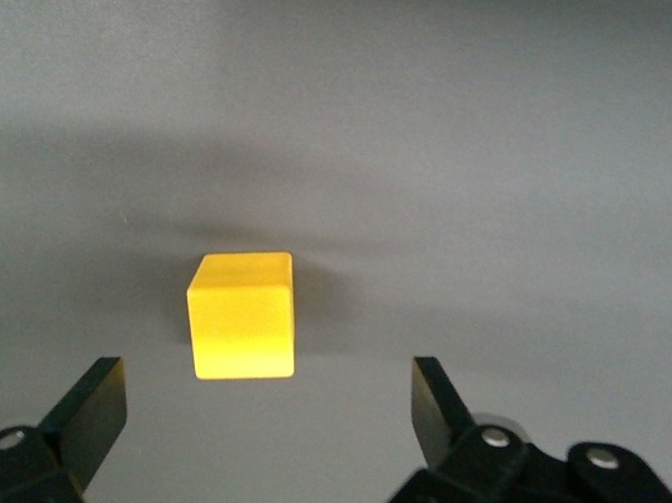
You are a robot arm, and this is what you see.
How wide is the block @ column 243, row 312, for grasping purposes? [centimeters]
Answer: 5.0cm.
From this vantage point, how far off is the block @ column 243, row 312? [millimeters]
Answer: 232mm.
